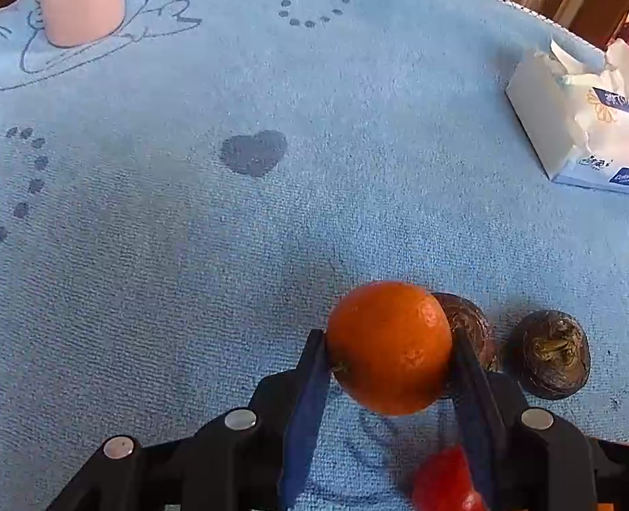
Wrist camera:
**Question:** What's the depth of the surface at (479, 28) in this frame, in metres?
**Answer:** Somewhere near 0.29 metres.

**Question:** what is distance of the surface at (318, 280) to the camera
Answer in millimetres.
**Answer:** I'd say 165 millimetres.

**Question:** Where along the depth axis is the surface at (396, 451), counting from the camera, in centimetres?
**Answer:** Approximately 14 centimetres.

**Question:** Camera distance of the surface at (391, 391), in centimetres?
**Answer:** The camera is 11 centimetres from the surface at (391, 391).

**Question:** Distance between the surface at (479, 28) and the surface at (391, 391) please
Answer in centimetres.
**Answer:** Around 31 centimetres.

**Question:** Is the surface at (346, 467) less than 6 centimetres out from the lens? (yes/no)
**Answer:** No

